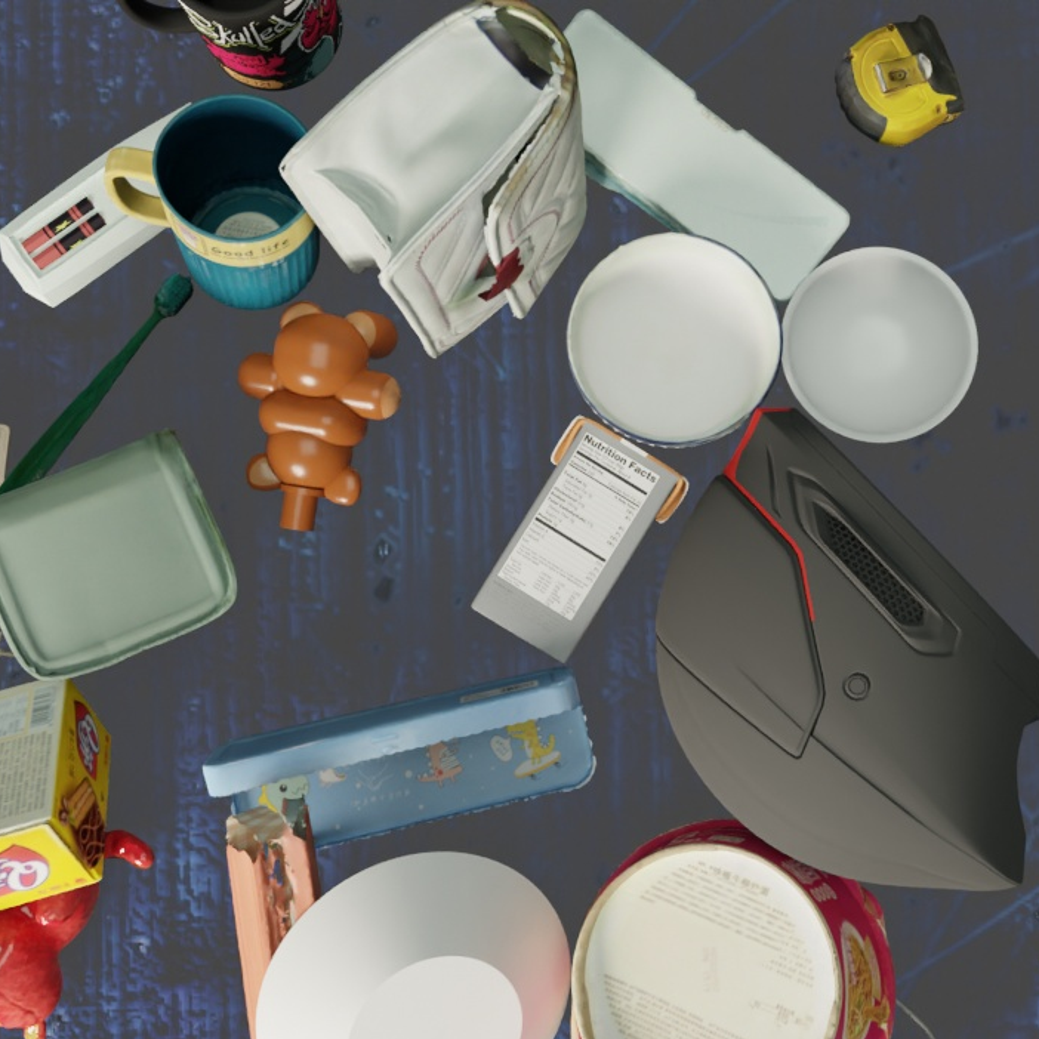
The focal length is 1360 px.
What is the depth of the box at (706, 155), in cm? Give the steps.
Edges: (565, 32), (835, 244)
Real span ~ 19.8 cm
Apparent span = sqrt((835 - 565)**2 + (244 - 32)**2) = 343 px
Depth = focal length * real span / apparent span = 1360 * 19.8 / 343 = 78.5 cm
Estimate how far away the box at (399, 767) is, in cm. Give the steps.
Edges: (209, 797), (584, 713)
Real span ~ 21.1 cm
Apparent span = sqrt((584 - 209)**2 + (797 - 713)**2) = 384 px
Depth = focal length * real span / apparent span = 1360 * 21.1 / 384 = 74.7 cm
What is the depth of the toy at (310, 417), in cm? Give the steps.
Edges: (307, 301), (307, 532)
Real span ~ 13.1 cm
Apparent span = 532 - 301 = 231 px
Depth = focal length * real span / apparent span = 1360 * 13.1 / 231 = 77.1 cm
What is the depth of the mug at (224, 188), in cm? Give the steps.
Edges: (239, 94), (238, 309)
Real span ~ 11.7 cm
Apparent span = sqrt((239 - 238)**2 + (309 - 94)**2) = 215 px
Depth = focal length * real span / apparent span = 1360 * 11.7 / 215 = 74.0 cm
